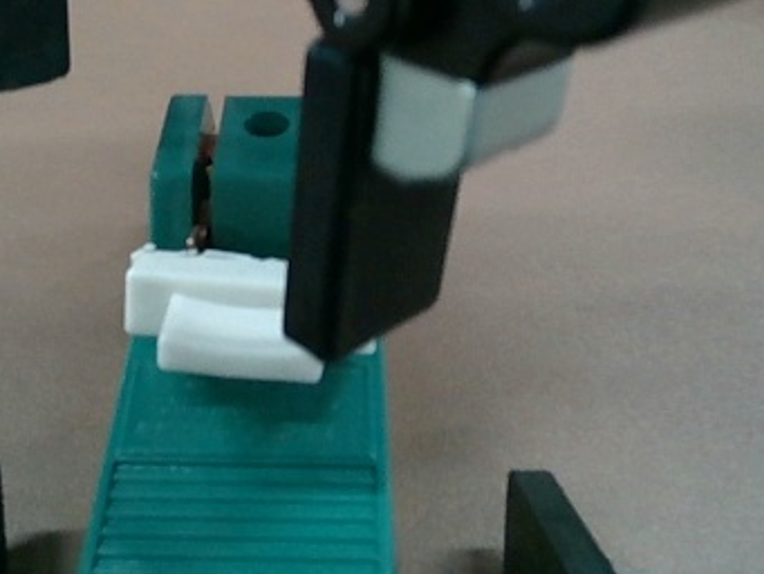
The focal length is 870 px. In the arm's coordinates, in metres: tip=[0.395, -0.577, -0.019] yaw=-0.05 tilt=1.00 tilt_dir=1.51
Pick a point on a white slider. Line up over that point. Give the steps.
White slider: at (227, 319)
Spot straight below the gripper: (257, 519)
Error right in the picture ≈ -0.001 m
Error up in the picture ≈ -0.005 m (measured parallel to the ground, though from here the point appears above the landing spot)
Picture right, in the arm's axes = (cos(yaw), sin(yaw)) = (cos(-0.05), sin(-0.05)) = (0.999, -0.050)
Picture up, in the arm's axes = (-sin(yaw), cos(yaw)) = (0.050, 0.999)
Move = error right × picture right + error up × picture up = -0.001 × (0.999, -0.050) + (-0.005) × (0.050, 0.999) = (-0.001, -0.005) m
New position = tip + move = (0.395, -0.577) + (-0.001, -0.005) = (0.394, -0.582) m
Distance to move = √((-0.001)² + (-0.005)²) = 0.005 m
Lined up before moving (within 0.02 m)? 0.005 < 0.02, so yes
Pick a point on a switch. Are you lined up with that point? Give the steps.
Switch: at (240, 507)
Spot straight below the gripper: (257, 519)
Error right in the picture ≈ 0.000 m
Error up in the picture ≈ -0.022 m
Picture right, in the arm's axes = (cos(yaw), sin(yaw)) = (cos(-0.05), sin(-0.05)) = (0.999, -0.050)
Picture up, in the arm's axes = (-sin(yaw), cos(yaw)) = (0.050, 0.999)
Move = error right × picture right + error up × picture up = 0.000 × (0.999, -0.050) + (-0.022) × (0.050, 0.999) = (-0.001, -0.022) m
New position = tip + move = (0.395, -0.577) + (-0.001, -0.022) = (0.394, -0.599) m
Distance to move = √((-0.001)² + (-0.022)²) = 0.022 m
Lined up (within 0.02 m)? 0.022 ≥ 0.02, so no
